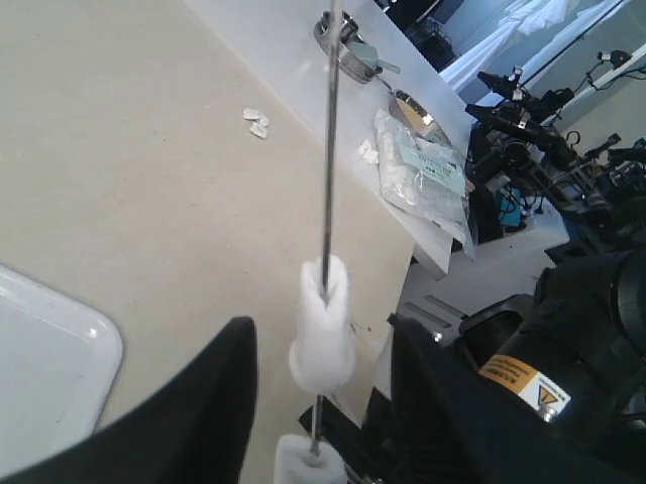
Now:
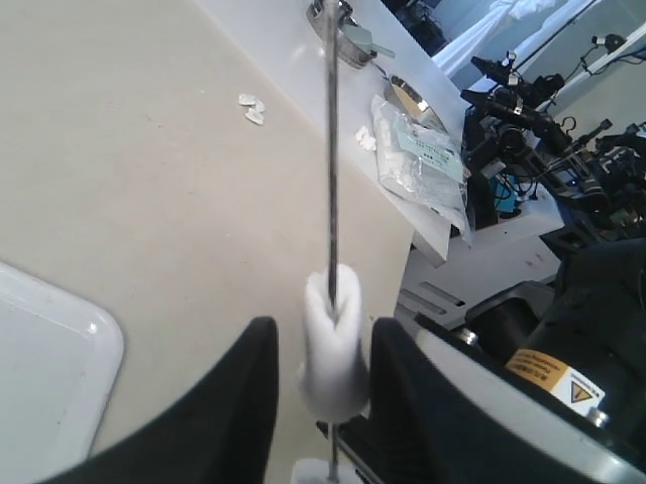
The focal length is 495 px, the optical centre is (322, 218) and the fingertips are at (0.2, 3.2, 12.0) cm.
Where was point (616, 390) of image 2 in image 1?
[581, 395]
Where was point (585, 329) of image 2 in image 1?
[555, 337]
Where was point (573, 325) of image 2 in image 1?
[545, 333]
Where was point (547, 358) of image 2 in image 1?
[518, 363]
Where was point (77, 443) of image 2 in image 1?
[74, 440]
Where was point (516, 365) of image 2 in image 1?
[488, 369]
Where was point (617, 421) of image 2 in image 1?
[580, 426]
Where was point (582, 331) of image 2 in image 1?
[554, 339]
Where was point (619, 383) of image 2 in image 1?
[584, 389]
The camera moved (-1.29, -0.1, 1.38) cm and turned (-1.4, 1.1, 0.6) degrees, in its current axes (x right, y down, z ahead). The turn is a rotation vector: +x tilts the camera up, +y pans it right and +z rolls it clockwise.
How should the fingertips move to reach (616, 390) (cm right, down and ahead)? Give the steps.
In image 1: (581, 395)
Lens distortion: small
Without the rotation = (581, 395) rotated by (1.4, -1.1, -0.6) degrees = (569, 377)
Parallax in x = 569 − 616 = -47 px
Pixels from centre = 569 − 322 = 247 px
Depth = (focal length × move right − pixels from centre × move ahead) ÷ parallax = (495 × (-1.29) − 247 × 1.38) ÷ (-47) = (-638.55 − 340.86) ÷ (-47) = -979.41 ÷ (-47) = 20.8 cm
Right of the camera ≈ 12.1 cm
Down from the camera ≈ 7.2 cm
Offset = (right, down, depth) − fingertips = (12.1, 7.2, 20.8) − (0.2, 3.2, 12.0) = (11.9, 4.0, 8.8) cm
Would the fingertips close on that exact spot? no
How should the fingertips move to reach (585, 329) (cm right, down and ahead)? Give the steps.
In image 1: (555, 337)
Lens distortion: small
Without the rotation = (555, 337) rotated by (1.4, -1.1, -0.6) degrees = (543, 321)
Parallax in x = 543 − 585 = -42 px
Pixels from centre = 543 − 322 = 221 px
Depth = (focal length × move right − pixels from centre × move ahead) ÷ parallax = (495 × (-1.29) − 221 × 1.38) ÷ (-42) = (-638.55 − 304.98) ÷ (-42) = -943.53 ÷ (-42) = 22.5 cm
Right of the camera ≈ 11.8 cm
Down from the camera ≈ 5.0 cm
Offset = (right, down, depth) − fingertips = (11.8, 5.0, 22.5) − (0.2, 3.2, 12.0) = (11.6, 1.8, 10.5) cm
Would the fingertips close on that exact spot? no
